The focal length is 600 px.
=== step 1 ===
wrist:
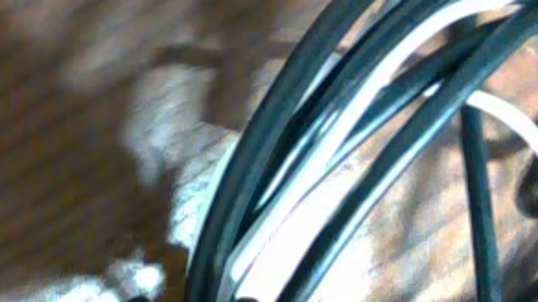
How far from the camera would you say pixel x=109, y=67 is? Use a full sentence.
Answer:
Looking through the camera, pixel x=109, y=67 is about 10 centimeters away.
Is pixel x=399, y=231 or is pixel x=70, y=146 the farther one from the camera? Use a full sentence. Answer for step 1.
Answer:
Comparing pixel x=399, y=231 with pixel x=70, y=146, the object at greater depth is pixel x=399, y=231.
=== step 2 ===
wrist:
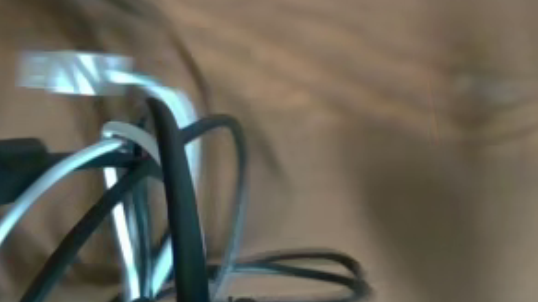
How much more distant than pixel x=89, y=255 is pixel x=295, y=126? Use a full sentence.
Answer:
Along the depth axis, pixel x=295, y=126 lies beyond pixel x=89, y=255 by 8 centimeters.
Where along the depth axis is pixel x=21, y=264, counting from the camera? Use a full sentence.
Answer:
From where the picture was taken, pixel x=21, y=264 is about 21 centimeters away.
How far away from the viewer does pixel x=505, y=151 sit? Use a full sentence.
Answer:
The depth of pixel x=505, y=151 is 48 centimeters.
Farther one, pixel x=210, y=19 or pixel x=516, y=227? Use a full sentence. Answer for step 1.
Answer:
Of pixel x=210, y=19 and pixel x=516, y=227, the more remote from the camera is pixel x=516, y=227.
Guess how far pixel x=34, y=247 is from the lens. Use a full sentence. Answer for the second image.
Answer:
In camera coordinates, pixel x=34, y=247 has a depth of 22 centimeters.
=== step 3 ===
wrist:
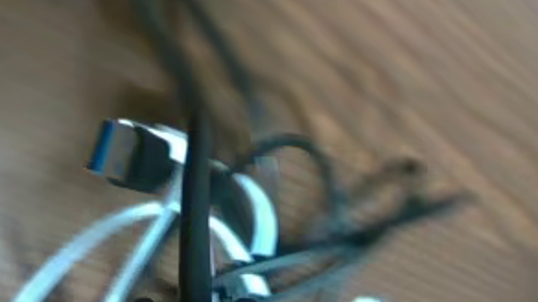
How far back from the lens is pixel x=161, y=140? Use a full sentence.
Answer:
Pixel x=161, y=140 sits 20 centimeters from the camera.
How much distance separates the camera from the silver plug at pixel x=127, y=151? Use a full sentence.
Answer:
The camera sees the silver plug at pixel x=127, y=151 at a depth of 20 centimeters.
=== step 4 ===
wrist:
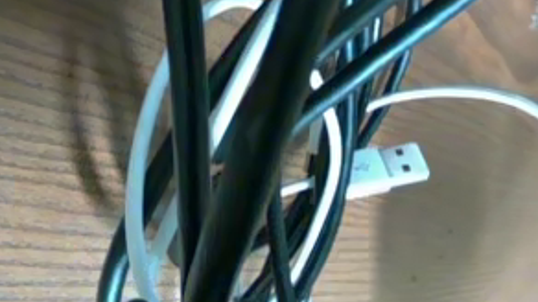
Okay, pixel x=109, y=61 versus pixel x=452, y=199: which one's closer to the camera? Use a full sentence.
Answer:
When pixel x=109, y=61 and pixel x=452, y=199 are compared by distance to the camera, the closer is pixel x=109, y=61.
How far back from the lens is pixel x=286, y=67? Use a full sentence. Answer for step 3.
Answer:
Along the camera's viewing axis, pixel x=286, y=67 is 24 centimeters out.
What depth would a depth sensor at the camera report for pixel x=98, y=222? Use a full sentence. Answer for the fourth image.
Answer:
Along the camera's viewing axis, pixel x=98, y=222 is 15 centimeters out.
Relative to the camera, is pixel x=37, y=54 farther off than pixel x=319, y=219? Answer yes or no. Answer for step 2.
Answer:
no
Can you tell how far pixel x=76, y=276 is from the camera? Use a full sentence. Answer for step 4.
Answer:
The distance from the camera to pixel x=76, y=276 is 15 centimeters.
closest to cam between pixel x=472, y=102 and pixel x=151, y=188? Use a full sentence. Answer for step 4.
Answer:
Measured from the camera, the closer of pixel x=472, y=102 and pixel x=151, y=188 is pixel x=151, y=188.
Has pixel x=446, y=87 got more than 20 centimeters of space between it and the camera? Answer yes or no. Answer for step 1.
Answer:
no
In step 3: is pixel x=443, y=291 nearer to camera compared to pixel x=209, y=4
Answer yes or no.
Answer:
no
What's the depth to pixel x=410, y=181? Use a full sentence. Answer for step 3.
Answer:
Pixel x=410, y=181 sits 29 centimeters from the camera.
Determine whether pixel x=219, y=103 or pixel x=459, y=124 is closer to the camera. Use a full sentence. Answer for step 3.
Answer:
Weighing pixel x=219, y=103 against pixel x=459, y=124 for camera distance, the nearer is pixel x=219, y=103.
